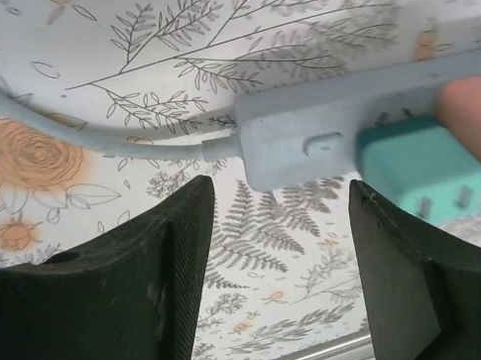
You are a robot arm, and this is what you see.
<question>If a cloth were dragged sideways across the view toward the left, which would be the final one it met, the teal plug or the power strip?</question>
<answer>the power strip</answer>
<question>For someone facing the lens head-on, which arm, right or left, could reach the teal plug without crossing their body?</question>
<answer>left</answer>
